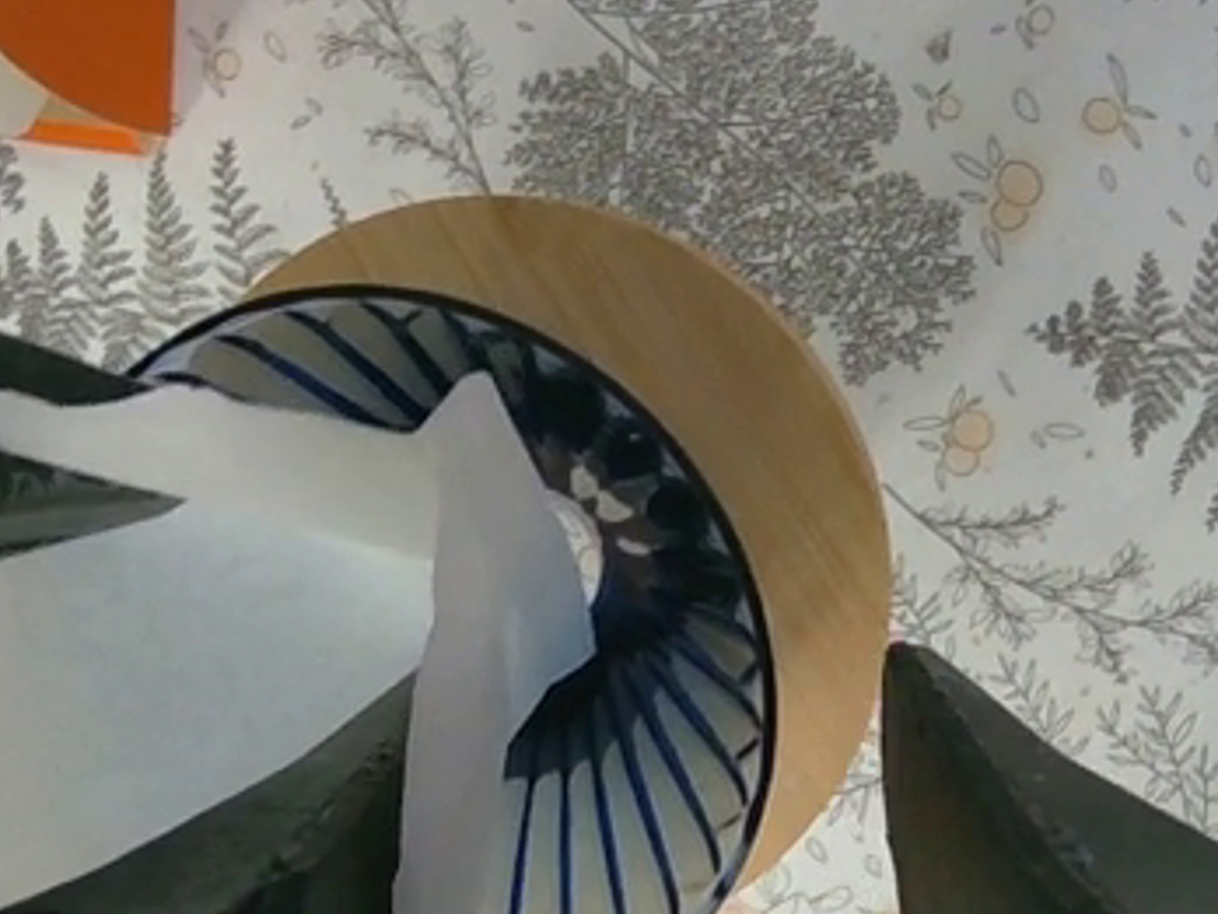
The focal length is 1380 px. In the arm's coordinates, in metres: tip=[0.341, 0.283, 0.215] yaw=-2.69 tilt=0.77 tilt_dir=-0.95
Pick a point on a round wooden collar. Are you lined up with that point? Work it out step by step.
Round wooden collar: at (614, 288)
Spot straight below the gripper: (707, 642)
Gap right in the picture ≈ -0.018 m
Gap up in the picture ≈ 0.045 m
Picture right, in the arm's axes = (cos(yaw), sin(yaw)) = (cos(-2.69), sin(-2.69)) = (-0.900, -0.436)
Picture up, in the arm's axes = (-sin(yaw), cos(yaw)) = (0.436, -0.900)
Move = gap right * picture right + gap up * picture up = -0.018 * (-0.900, -0.436) + 0.045 * (0.436, -0.900) = (0.036, -0.033) m
New position = tip + move = (0.341, 0.283) + (0.036, -0.033) = (0.377, 0.250) m
Distance to move = sqrt(0.036^2 + (-0.033)^2) = 0.049 m
Lined up (within 0.02 m)? 0.049 >= 0.02, so no
